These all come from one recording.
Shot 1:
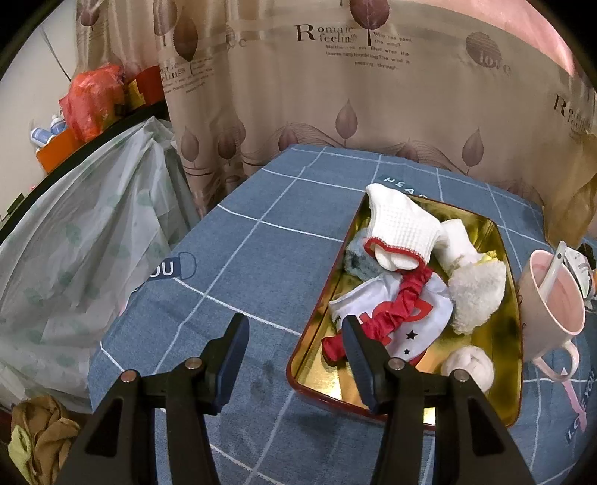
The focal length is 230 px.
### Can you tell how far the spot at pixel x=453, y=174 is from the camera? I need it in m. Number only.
0.365

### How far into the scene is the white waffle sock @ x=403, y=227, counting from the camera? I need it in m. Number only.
0.185

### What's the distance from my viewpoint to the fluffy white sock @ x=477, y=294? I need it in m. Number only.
0.135

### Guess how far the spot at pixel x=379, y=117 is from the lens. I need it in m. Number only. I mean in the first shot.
0.378

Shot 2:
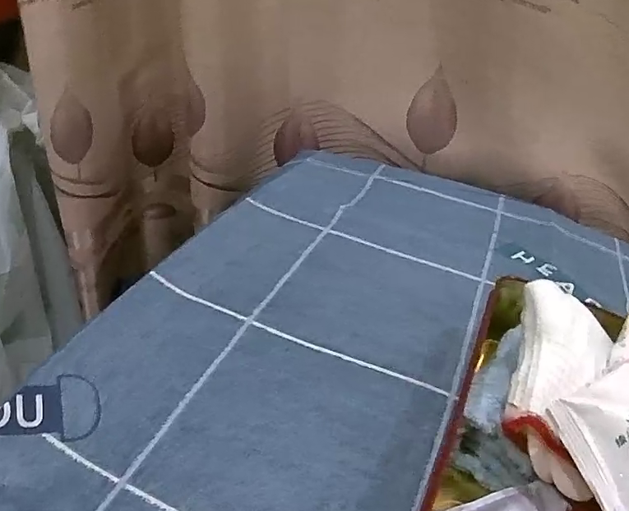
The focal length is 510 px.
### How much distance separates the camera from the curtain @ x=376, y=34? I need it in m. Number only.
0.461

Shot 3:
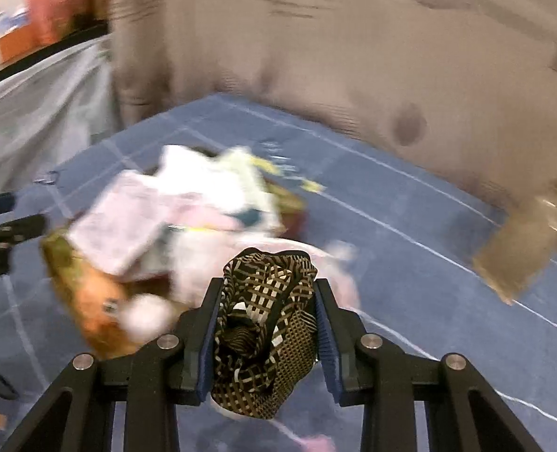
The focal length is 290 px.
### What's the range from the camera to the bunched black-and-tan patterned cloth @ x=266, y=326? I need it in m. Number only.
0.096

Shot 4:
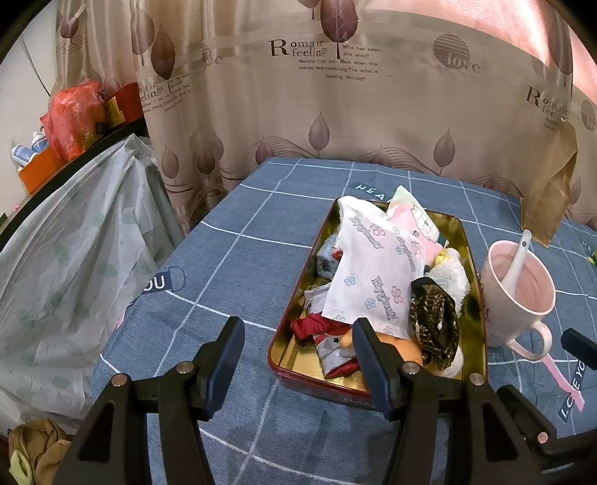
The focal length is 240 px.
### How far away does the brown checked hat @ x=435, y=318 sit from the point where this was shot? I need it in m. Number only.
0.145

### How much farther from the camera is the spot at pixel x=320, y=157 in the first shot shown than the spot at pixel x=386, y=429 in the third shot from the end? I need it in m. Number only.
0.193

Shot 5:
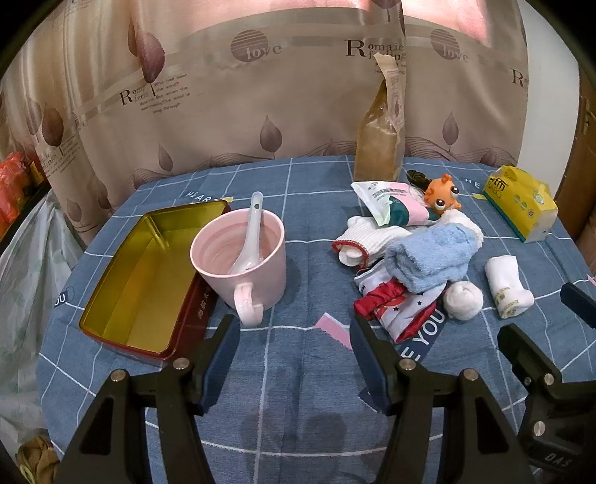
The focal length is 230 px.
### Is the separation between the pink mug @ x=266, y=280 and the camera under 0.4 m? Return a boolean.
True

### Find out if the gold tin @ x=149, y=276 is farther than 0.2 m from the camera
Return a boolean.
True

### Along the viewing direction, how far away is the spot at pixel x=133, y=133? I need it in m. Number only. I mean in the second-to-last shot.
0.535

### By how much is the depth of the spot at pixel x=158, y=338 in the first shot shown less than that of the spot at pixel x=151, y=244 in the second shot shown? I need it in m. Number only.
0.497

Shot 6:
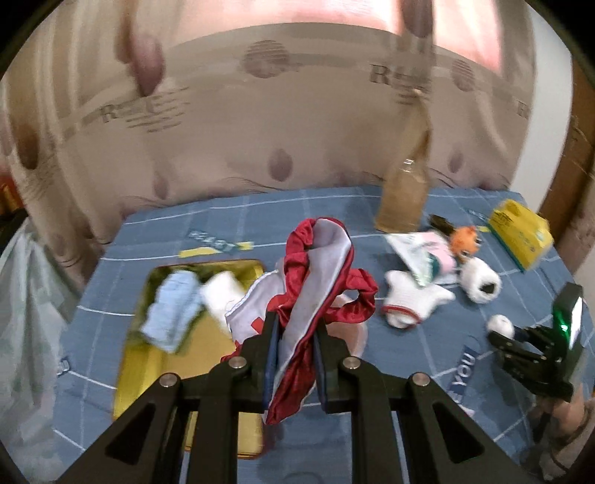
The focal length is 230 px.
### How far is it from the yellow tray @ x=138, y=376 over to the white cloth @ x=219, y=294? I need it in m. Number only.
0.161

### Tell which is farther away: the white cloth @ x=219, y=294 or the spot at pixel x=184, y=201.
spot at pixel x=184, y=201

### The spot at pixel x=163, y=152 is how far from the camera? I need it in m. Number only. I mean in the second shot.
0.639

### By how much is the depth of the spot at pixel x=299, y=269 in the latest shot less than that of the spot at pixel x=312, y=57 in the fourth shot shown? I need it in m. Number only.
0.241

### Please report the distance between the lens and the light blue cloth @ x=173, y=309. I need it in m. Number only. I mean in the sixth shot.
0.260

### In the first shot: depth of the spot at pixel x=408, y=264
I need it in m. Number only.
0.170

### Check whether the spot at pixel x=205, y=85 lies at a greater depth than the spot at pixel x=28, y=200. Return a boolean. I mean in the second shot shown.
False

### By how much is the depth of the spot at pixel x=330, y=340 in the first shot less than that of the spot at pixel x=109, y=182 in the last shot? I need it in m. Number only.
0.249

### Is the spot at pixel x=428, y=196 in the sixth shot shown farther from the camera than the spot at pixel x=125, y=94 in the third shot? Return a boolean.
False

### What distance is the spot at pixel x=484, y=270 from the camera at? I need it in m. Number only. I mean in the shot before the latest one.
0.232

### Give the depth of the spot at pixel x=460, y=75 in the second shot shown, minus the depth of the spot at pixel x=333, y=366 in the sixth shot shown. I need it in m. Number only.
0.376

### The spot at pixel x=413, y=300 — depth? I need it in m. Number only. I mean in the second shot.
0.327

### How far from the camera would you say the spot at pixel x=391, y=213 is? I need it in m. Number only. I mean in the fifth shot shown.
0.263

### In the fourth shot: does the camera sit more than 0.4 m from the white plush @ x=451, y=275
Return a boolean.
False

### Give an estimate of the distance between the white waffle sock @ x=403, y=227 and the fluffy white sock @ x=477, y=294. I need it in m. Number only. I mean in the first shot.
0.088

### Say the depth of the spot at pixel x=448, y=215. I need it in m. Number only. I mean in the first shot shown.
0.227

